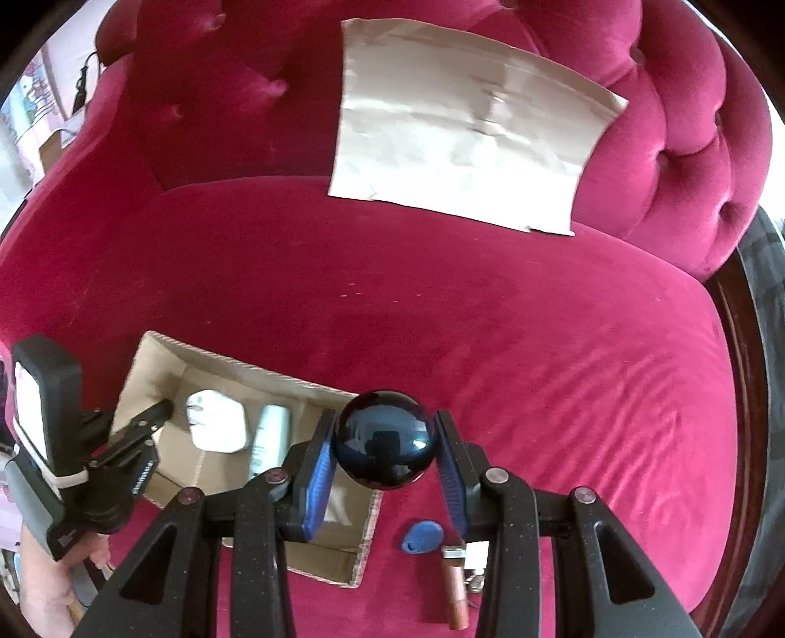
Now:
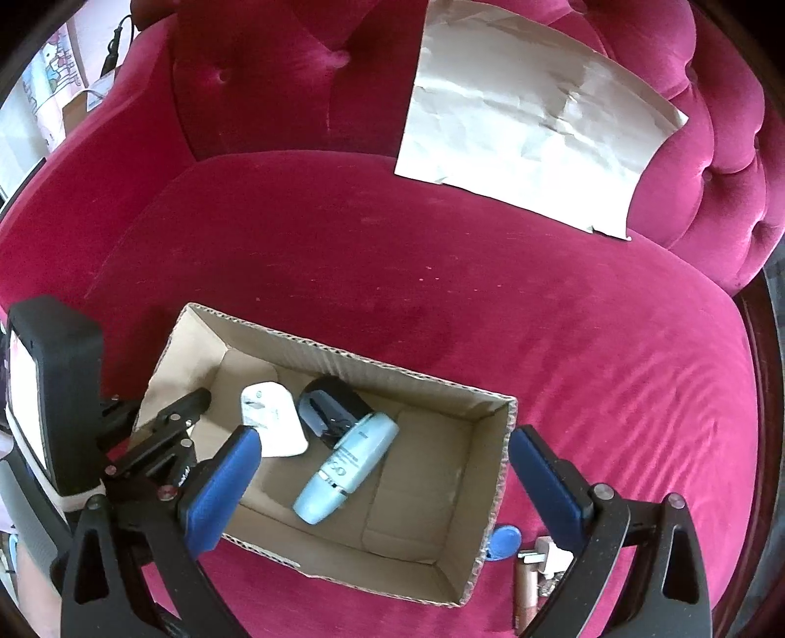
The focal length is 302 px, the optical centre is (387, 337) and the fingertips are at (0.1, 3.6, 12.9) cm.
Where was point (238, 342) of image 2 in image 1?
[191, 360]
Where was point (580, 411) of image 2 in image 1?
[502, 411]
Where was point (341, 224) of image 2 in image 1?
[275, 249]
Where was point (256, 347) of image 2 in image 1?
[204, 364]
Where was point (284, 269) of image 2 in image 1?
[227, 293]
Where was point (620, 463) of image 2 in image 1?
[554, 462]
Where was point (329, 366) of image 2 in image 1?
[257, 380]
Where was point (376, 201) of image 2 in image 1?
[306, 224]
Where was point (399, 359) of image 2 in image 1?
[315, 372]
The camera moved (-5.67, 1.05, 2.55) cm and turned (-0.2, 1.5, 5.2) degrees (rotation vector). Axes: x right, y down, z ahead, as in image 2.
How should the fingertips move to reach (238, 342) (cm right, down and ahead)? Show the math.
Match in image 1: (191, 360)
Lens distortion: too large to triangulate
Depth by eye ≈ 20.5 cm
Right of the camera ≈ -11.1 cm
Down from the camera ≈ 0.3 cm
From the fingertips = (right, down, depth) - fingertips = (-11.1, 0.3, 20.5) - (0.1, 3.6, 12.9) = (-11.2, -3.3, 7.6) cm
Between the fingers? no
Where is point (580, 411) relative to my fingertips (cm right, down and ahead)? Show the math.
Match in image 1: (502, 411)
Lens distortion: too large to triangulate
Depth by eye ≈ 21.0 cm
Right of the camera ≈ 16.2 cm
Down from the camera ≈ 6.2 cm
From the fingertips = (right, down, depth) - fingertips = (16.2, 6.2, 21.0) - (0.1, 3.6, 12.9) = (16.1, 2.6, 8.1) cm
Between the fingers? no
